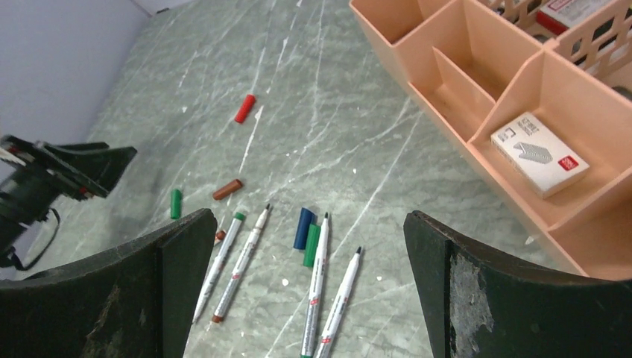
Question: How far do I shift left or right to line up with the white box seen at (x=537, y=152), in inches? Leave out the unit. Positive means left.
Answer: -5.9

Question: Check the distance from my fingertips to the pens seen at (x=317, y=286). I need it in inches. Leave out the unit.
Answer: 6.5

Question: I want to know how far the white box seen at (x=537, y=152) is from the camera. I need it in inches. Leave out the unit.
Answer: 8.4

